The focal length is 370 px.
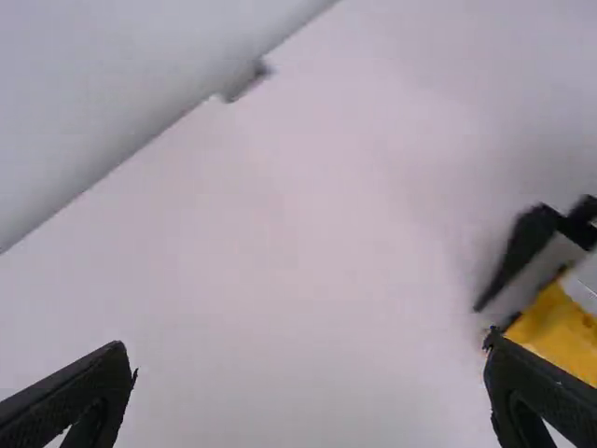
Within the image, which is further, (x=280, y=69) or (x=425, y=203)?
(x=280, y=69)

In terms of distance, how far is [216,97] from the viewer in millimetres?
415

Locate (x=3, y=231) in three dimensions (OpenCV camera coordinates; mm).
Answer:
(-330, 4, 392)

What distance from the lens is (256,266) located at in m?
0.316

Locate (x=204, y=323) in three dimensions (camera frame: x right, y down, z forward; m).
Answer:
(-0.085, 0.080, 0.304)

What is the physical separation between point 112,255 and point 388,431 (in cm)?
28.8

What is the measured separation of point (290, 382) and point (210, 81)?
0.346m

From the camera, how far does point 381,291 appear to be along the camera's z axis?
0.941 ft

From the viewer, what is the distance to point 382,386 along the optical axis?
0.850 ft

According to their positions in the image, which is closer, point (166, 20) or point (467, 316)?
point (467, 316)

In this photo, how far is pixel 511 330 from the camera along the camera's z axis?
0.773 feet

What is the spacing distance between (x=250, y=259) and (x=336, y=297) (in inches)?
3.25

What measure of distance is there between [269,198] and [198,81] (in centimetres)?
18.7

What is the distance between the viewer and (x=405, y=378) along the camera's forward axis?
258 millimetres

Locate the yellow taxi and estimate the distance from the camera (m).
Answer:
(559, 329), 0.217 m

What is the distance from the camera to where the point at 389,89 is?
36.8 centimetres

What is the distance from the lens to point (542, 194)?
29.3 cm

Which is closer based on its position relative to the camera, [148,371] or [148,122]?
[148,371]
